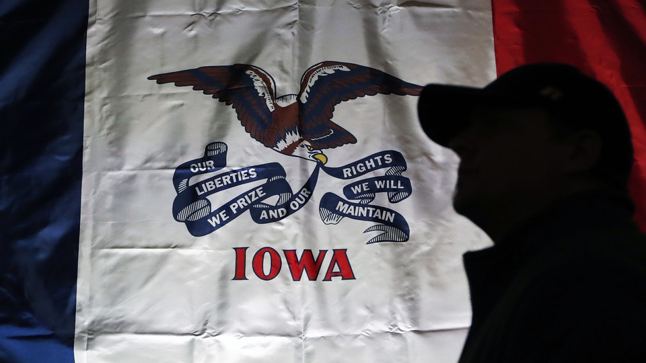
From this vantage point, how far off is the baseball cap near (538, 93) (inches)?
Depth: 41.5 inches.
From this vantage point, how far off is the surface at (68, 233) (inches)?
Depth: 54.9 inches.
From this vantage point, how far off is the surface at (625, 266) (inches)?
Depth: 33.3 inches.
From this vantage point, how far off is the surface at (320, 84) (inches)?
Depth: 55.1 inches.
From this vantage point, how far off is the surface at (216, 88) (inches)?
Depth: 55.6 inches.
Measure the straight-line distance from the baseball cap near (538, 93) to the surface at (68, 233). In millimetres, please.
812 millimetres or so.
